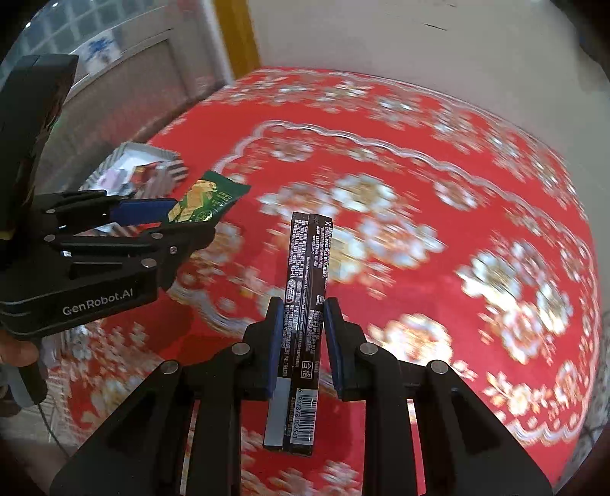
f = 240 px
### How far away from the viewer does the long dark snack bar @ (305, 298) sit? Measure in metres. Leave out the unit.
0.118

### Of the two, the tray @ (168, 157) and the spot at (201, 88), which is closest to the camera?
tray @ (168, 157)

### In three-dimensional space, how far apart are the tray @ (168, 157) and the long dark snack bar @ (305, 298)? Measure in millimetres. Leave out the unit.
281

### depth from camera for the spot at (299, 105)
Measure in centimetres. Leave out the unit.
34.5

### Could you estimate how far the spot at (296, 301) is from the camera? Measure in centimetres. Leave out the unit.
11.7

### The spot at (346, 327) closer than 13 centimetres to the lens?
yes

